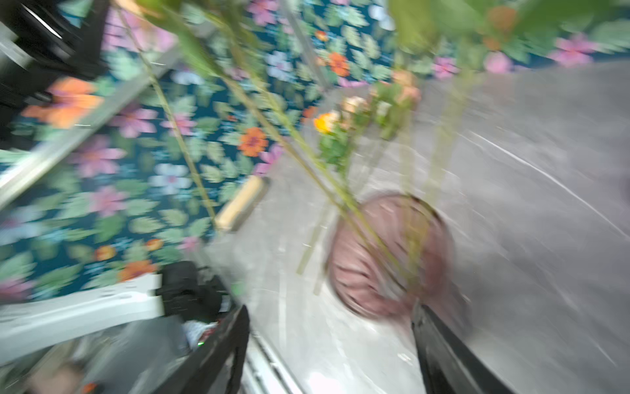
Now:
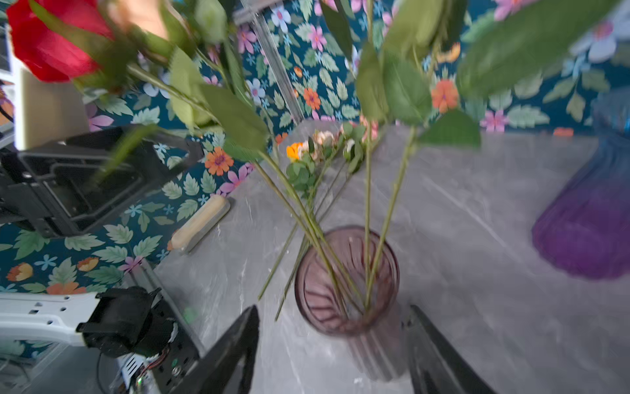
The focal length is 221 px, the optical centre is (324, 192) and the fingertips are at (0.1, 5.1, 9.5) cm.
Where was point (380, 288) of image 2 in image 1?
[426, 264]
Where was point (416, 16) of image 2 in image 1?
out of view
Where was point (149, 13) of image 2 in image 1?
out of view
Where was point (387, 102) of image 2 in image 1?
[429, 16]
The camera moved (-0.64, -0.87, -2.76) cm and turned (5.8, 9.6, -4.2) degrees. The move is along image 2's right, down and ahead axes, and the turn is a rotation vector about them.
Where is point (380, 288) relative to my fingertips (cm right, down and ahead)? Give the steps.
In image 1: (426, 264)
Lens distortion: small
With the camera's turn undone = (426, 264) rotated by (-5.8, -9.6, 4.2) degrees = (381, 290)
Disparity in y = 290 − 288 = 2 px, too small to triangulate
Depth ≈ 19.4 cm
Right of the camera ≈ 4.9 cm
Down from the camera ≈ 7.9 cm
Offset = (right, down, depth) − fingertips = (4.9, 7.9, 19.4) − (0.1, 5.1, 9.5) = (4.8, 2.8, 9.9) cm
Between the fingers? no
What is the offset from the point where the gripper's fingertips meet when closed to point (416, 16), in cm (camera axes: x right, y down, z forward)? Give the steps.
In image 1: out of view, so can't triangulate
Depth ≈ 14.1 cm
Right of the camera ≈ 5.8 cm
Down from the camera ≈ -10.5 cm
Offset = (right, down, depth) − fingertips = (5.8, -10.5, 14.1) − (0.1, 5.1, 9.5) = (5.7, -15.6, 4.6) cm
Between the fingers? no
